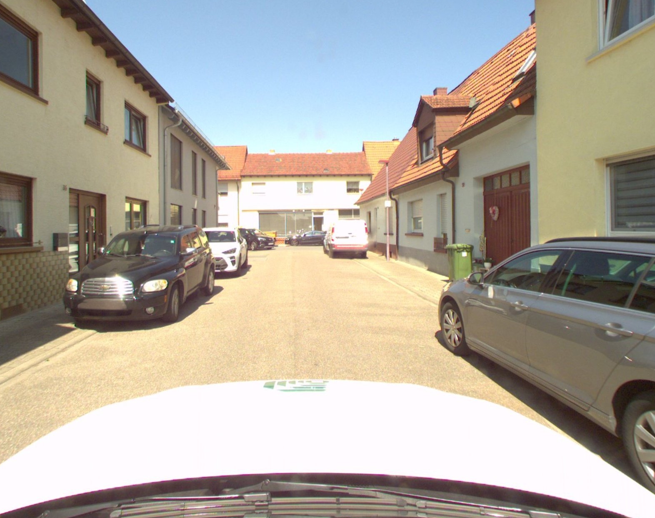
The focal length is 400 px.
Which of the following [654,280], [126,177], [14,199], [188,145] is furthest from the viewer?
[188,145]

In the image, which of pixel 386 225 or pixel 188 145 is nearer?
pixel 188 145

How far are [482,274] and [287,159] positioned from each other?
3810 centimetres

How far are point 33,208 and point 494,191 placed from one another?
34.1ft

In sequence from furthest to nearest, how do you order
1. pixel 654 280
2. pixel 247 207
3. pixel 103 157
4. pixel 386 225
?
pixel 247 207, pixel 386 225, pixel 103 157, pixel 654 280

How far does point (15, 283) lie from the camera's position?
266 inches

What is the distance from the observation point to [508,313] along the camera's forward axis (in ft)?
12.7

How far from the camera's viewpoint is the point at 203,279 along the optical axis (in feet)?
27.8

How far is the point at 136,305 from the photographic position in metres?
5.92

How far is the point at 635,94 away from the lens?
5.91m

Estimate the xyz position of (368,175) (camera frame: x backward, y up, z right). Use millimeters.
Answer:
(-38354, 7823, 3663)

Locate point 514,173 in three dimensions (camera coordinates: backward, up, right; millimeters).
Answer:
(-9549, 1941, 4201)

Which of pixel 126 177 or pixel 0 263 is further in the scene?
pixel 126 177

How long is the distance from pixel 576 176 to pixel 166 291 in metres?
7.09

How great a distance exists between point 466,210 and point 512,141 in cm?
279

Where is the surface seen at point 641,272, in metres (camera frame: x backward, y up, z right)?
(-2.74, -0.07, 1.94)

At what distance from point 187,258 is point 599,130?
719 cm

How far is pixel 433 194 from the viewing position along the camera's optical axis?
1404 centimetres

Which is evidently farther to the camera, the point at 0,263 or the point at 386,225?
the point at 386,225

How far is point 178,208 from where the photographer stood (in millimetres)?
17418

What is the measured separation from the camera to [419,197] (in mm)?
15522

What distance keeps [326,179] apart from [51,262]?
1244 inches

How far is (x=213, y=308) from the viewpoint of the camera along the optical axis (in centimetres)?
770
